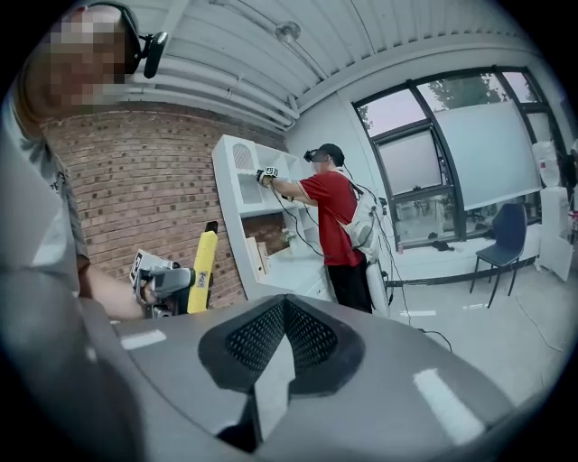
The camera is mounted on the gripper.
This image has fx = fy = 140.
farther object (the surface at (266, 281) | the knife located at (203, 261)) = surface at (266, 281)
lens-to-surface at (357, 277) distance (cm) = 75.3
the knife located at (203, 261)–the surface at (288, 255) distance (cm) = 127.5
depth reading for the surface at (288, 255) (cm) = 141.8
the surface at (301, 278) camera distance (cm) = 82.5
